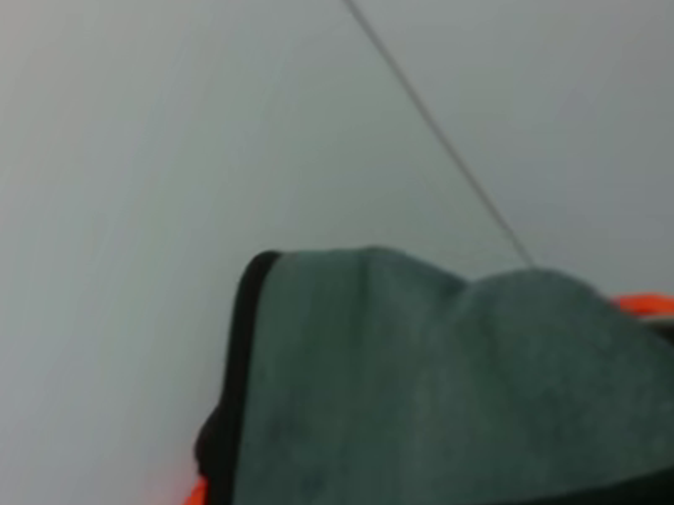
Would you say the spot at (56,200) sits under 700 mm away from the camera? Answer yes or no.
Yes
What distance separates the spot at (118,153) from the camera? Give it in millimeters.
293 mm
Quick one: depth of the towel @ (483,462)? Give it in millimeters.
224 mm
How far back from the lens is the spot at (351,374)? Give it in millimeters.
282 mm
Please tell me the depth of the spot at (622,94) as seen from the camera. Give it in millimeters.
481 mm
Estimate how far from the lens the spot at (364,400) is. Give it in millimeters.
276 mm
